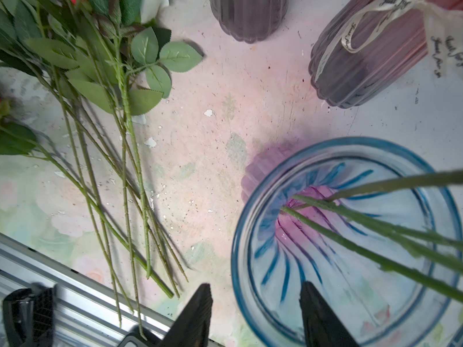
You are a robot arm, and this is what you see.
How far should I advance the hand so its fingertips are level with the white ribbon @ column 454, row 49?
roughly 7.9 centimetres
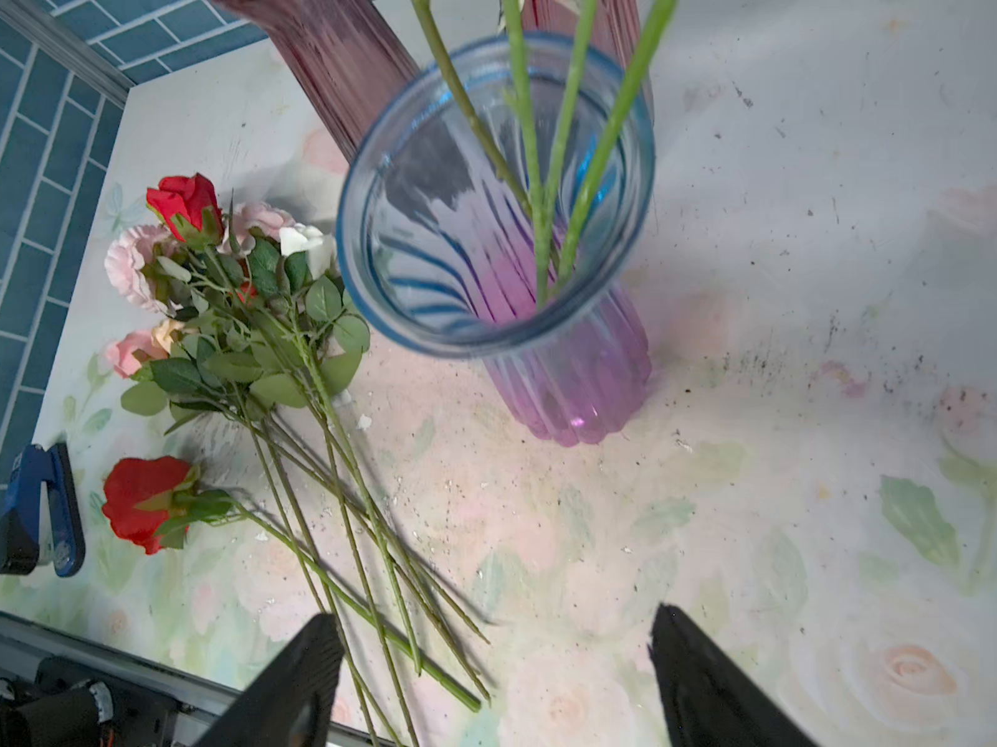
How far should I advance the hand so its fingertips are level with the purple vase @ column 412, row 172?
roughly 10.7 centimetres
